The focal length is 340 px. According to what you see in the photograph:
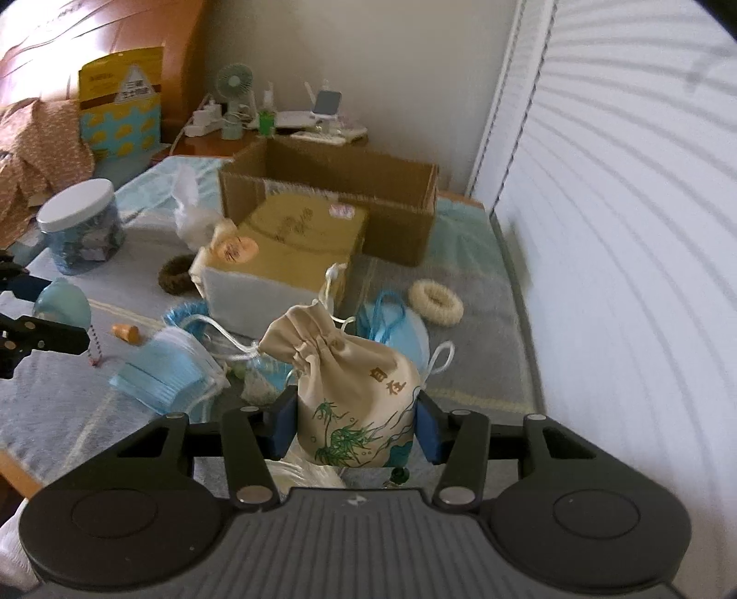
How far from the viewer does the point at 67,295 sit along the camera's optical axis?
0.523ft

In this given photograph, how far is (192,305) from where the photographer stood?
26.0cm

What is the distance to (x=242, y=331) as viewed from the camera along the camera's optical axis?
0.798ft

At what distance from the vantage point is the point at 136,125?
0.68 m

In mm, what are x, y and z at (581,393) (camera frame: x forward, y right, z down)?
(200, 156, 54)

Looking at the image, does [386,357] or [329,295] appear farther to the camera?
[329,295]

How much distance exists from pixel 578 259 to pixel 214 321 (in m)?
0.30

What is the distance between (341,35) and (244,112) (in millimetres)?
360

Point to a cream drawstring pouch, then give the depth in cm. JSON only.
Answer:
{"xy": [355, 387], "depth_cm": 12.5}

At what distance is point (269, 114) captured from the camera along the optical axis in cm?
74.2

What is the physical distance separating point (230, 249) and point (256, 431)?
167 mm

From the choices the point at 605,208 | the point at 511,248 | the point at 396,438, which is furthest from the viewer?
the point at 511,248

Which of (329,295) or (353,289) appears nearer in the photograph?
(329,295)

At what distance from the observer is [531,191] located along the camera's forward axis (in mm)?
368

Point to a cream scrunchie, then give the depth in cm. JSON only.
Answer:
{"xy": [435, 304], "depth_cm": 26.1}

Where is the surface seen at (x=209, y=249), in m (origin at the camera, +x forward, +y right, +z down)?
(0.278, -0.129, -0.059)

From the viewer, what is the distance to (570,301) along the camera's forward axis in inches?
9.60

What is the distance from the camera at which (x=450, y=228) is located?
1.329ft
